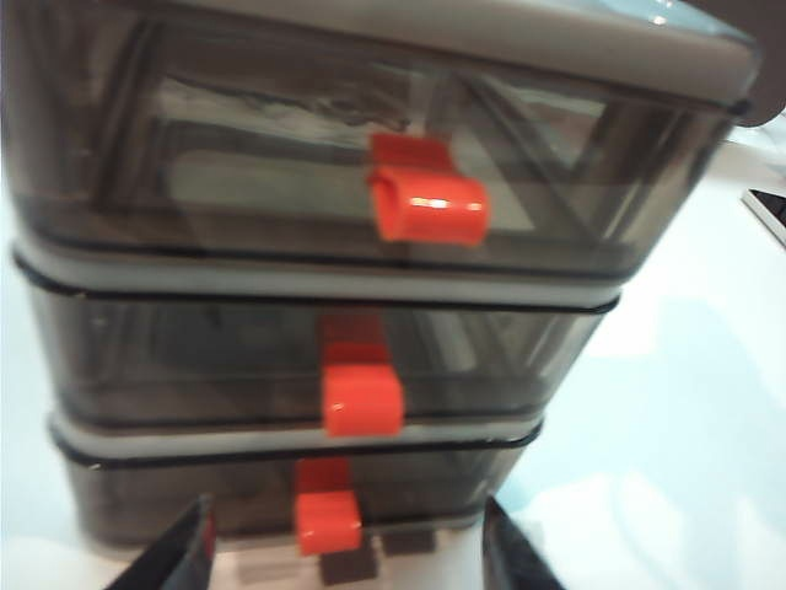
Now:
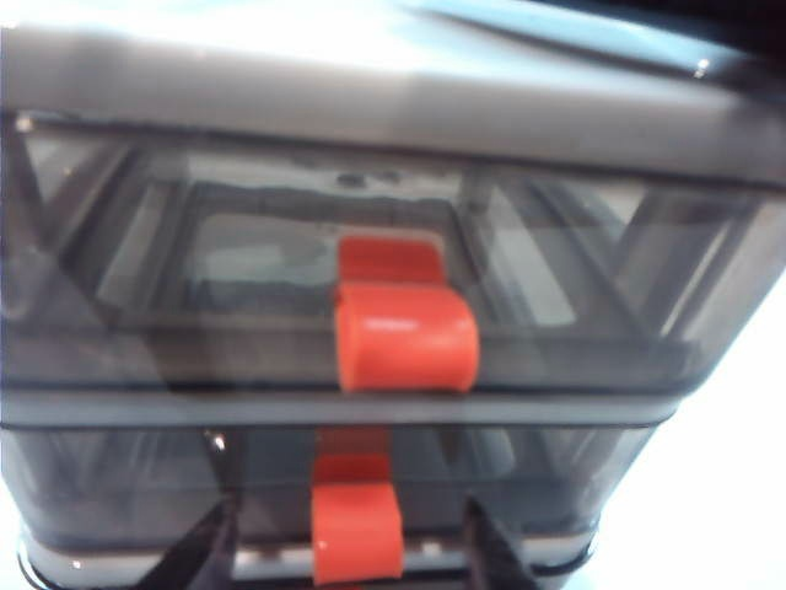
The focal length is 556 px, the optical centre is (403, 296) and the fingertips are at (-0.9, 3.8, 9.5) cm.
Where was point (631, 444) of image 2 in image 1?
[583, 331]
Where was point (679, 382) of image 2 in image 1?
[620, 272]
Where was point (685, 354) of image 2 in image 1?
[624, 251]
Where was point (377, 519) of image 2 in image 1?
[382, 385]
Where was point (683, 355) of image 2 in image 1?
[622, 252]
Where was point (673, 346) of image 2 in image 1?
[614, 246]
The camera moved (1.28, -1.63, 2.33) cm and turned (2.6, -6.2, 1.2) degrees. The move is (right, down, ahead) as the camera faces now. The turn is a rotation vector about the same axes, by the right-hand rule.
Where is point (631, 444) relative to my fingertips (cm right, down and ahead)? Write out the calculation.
Match in image 1: (583, 331)
Lens distortion: small
With the camera's turn undone = (583, 331) rotated by (-2.6, 6.2, -1.2) degrees = (654, 354)
Shift in y = 354 - 444 = -90 px
Pixels from centre = 354 - 296 = 58 px
Depth = (focal length × move down - pixels from centre × move ahead) / shift = (556 × (-1.63) - 58 × 2.33) / (-90) = (-906.28 - 135.14) / (-90) = -1041.42 / (-90) = 11.6 cm
Right of the camera = (x - centre x) × depth / focal length = (631 - 403) × 11.6 / 556 = 4.8 cm
Down from the camera = (y - centre y) × depth / focal length = (444 - 296) × 11.6 / 556 = 3.1 cm
From the fingertips = (right, down, depth) - fingertips = (4.8, 3.1, 11.6) - (-0.9, 3.8, 9.5) = (5.7, -0.7, 2.1) cm
Between the fingers? no
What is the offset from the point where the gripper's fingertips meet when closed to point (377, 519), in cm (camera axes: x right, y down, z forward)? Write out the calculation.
Match in image 1: (382, 385)
Lens distortion: small
With the camera's turn undone = (382, 385) rotated by (-2.6, 6.2, -1.2) degrees = (444, 411)
Shift in y = 411 - 519 = -108 px
Pixels from centre = 411 - 296 = 115 px
Depth = (focal length × move down - pixels from centre × move ahead) / shift = (556 × (-1.63) - 115 × 2.33) / (-108) = (-906.28 - 267.95) / (-108) = -1174.23 / (-108) = 10.9 cm
Right of the camera = (x - centre x) × depth / focal length = (377 - 403) × 10.9 / 556 = -0.5 cm
Down from the camera = (y - centre y) × depth / focal length = (519 - 296) × 10.9 / 556 = 4.4 cm
From the fingertips = (right, down, depth) - fingertips = (-0.5, 4.4, 10.9) - (-0.9, 3.8, 9.5) = (0.4, 0.6, 1.4) cm
Between the fingers? maybe
